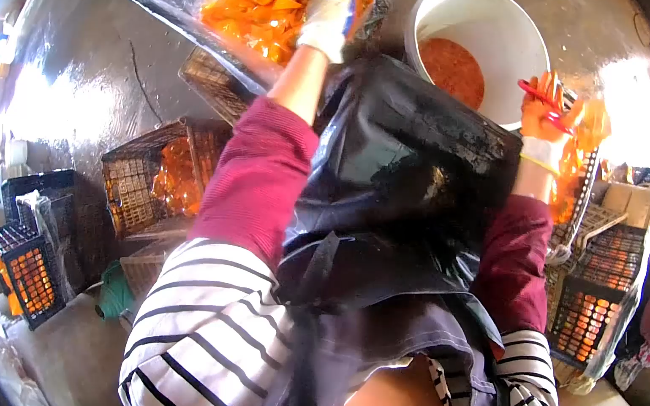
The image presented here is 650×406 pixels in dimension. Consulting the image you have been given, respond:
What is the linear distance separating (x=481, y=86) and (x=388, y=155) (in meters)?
0.536

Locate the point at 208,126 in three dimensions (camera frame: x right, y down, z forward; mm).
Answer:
(-306, -192, 606)

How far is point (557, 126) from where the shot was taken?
0.793 feet

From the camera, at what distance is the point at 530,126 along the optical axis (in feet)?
0.924

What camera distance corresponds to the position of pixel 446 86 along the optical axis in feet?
2.009

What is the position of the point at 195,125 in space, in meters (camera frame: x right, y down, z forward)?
(-0.342, -0.195, 0.600)

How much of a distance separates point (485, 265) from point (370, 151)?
22.2cm

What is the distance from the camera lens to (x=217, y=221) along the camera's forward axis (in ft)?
0.652

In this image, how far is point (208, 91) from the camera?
0.541 metres

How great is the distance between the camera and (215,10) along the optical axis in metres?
0.392

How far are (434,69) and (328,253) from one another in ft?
2.107

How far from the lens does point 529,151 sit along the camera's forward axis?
0.278 metres

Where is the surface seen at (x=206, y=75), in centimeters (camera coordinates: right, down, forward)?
(-34.1, -35.0, 61.5)

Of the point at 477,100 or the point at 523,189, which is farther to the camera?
the point at 477,100

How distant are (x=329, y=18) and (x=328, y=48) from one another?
0.044m

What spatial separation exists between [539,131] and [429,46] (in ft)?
1.551

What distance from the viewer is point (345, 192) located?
1.249 feet

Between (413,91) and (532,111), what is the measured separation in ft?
0.649

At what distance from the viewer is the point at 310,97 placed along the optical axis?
31.1 cm
